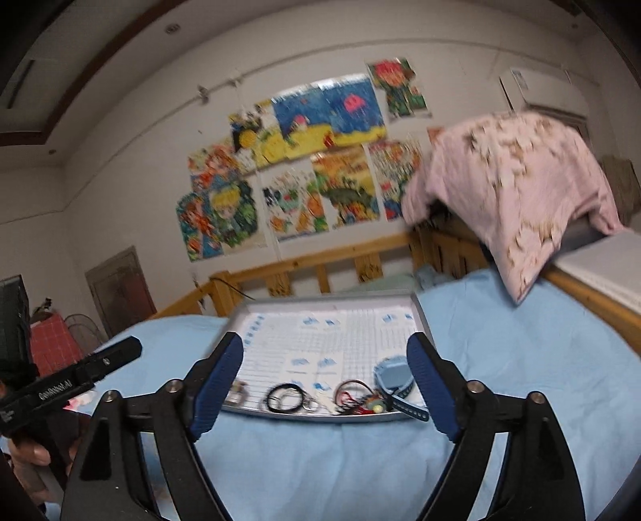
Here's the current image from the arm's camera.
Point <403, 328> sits forty centimetres from the camera.
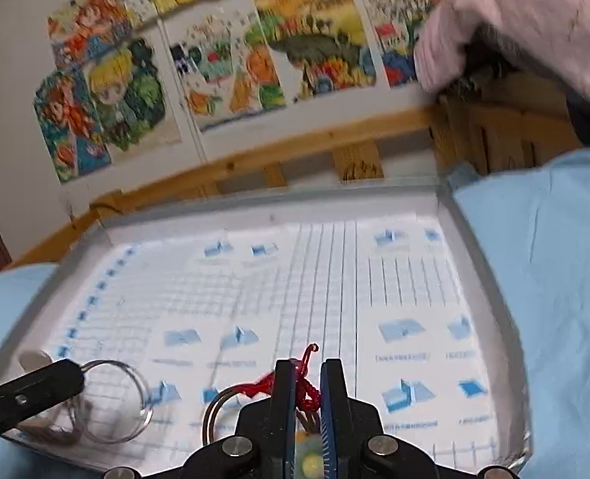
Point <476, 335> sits twenty centimetres from the camera.
